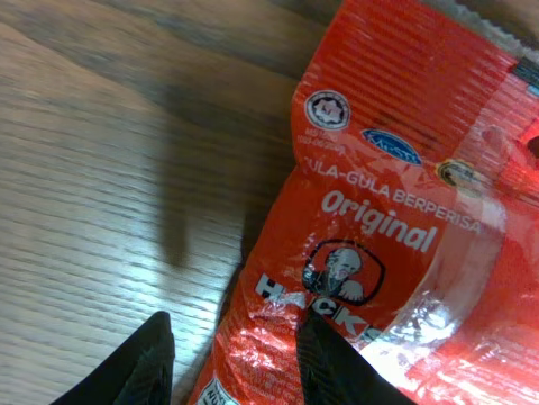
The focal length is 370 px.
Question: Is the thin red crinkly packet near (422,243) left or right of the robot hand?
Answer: Right.

